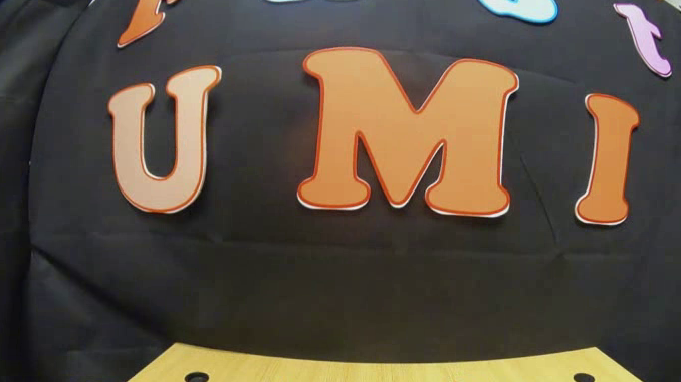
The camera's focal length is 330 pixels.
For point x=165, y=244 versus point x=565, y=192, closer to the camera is point x=565, y=192.
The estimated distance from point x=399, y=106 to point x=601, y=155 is 0.42 m.
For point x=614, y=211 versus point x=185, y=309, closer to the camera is point x=614, y=211.
